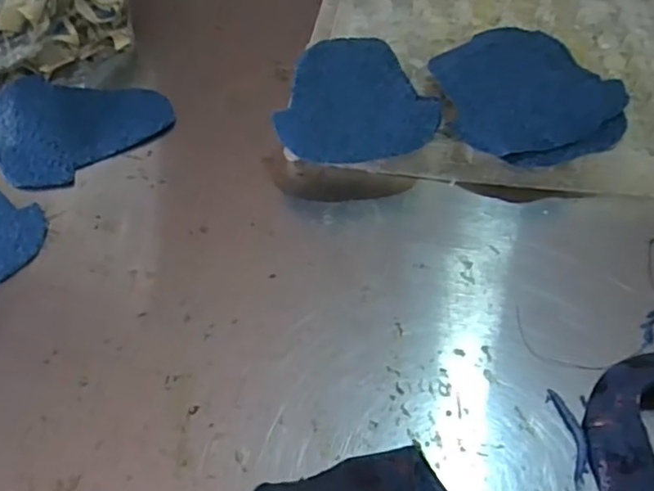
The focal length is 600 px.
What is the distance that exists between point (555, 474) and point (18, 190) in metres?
0.448

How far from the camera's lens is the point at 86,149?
0.524 m

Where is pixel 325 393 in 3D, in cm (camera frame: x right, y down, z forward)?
(-0.1, 9.1, 37.2)

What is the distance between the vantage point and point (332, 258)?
43.9 cm

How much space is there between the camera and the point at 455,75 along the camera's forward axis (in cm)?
51.9

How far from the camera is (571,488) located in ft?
1.098

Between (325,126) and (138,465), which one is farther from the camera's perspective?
(325,126)

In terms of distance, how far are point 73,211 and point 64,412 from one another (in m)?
0.176

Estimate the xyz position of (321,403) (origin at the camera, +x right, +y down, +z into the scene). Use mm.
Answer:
(-3, 96, 368)

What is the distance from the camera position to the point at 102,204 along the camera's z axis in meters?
0.485

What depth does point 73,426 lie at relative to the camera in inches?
14.30

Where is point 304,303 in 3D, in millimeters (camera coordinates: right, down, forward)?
(-16, 40, 415)

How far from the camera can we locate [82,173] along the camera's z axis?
1.675ft

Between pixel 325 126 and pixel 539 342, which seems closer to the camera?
pixel 539 342

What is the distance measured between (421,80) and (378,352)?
26.9 cm

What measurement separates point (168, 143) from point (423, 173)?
8.81 inches

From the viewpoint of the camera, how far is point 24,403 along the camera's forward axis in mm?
375

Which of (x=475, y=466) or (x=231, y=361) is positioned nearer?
(x=475, y=466)

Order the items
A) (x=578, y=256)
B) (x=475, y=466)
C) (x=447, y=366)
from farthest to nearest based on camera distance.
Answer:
(x=578, y=256) → (x=447, y=366) → (x=475, y=466)

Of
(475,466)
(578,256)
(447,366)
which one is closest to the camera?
(475,466)

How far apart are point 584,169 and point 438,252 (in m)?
0.135

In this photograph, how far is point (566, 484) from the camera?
1.101 ft

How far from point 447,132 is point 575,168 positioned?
10.1 cm
